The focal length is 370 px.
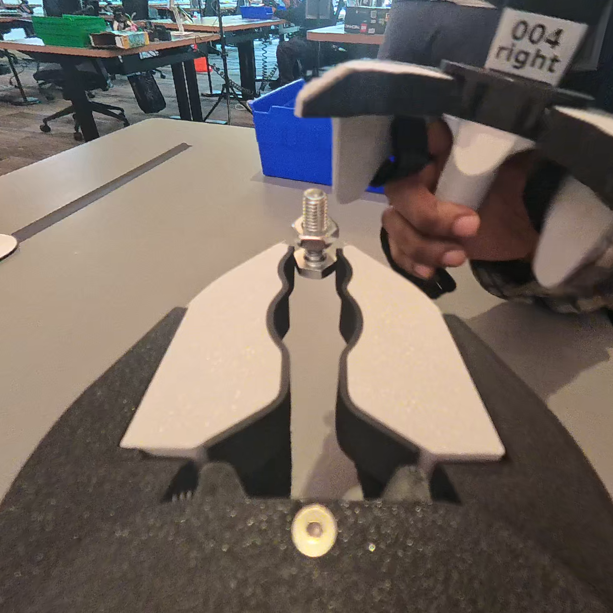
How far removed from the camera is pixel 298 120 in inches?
18.11

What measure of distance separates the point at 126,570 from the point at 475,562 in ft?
0.143

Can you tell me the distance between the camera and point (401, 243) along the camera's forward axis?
206 mm

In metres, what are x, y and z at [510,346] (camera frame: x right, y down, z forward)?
(0.161, 0.028, 0.290)

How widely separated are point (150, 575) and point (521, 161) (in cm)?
21.2

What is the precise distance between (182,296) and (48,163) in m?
0.431

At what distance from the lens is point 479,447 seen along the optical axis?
0.216 feet

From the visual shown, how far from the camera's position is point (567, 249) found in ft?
0.432

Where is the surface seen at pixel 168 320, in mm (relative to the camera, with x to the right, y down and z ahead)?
(-33, 2, 92)

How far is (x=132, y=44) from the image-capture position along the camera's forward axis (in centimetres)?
193.2

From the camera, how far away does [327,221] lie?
0.118 metres

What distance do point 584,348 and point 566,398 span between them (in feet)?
0.200

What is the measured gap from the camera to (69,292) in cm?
33.7

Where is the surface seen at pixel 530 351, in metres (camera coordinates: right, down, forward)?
(0.175, 0.032, 0.285)

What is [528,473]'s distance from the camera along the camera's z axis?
2.45 inches

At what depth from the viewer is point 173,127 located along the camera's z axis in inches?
28.67

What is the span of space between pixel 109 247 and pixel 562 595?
0.433m
